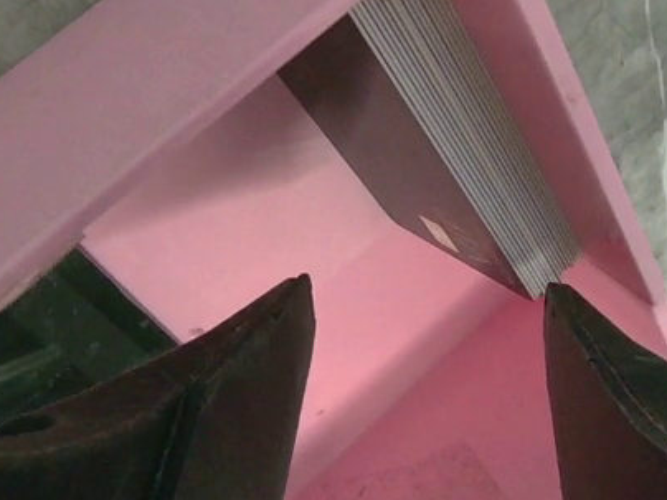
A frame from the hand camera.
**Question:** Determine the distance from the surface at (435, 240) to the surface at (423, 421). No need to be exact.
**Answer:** The direct distance between the surface at (435, 240) and the surface at (423, 421) works out to 7 cm.

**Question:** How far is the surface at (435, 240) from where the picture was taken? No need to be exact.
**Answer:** The surface at (435, 240) is at a depth of 18 cm.

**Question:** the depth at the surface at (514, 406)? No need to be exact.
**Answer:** Seen from the camera, the surface at (514, 406) lies at a depth of 20 cm.

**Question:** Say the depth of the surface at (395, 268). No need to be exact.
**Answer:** From the lens, the surface at (395, 268) is about 20 cm away.

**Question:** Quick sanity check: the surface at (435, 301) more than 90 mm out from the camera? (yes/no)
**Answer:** yes

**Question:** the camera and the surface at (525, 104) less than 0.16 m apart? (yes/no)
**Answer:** yes

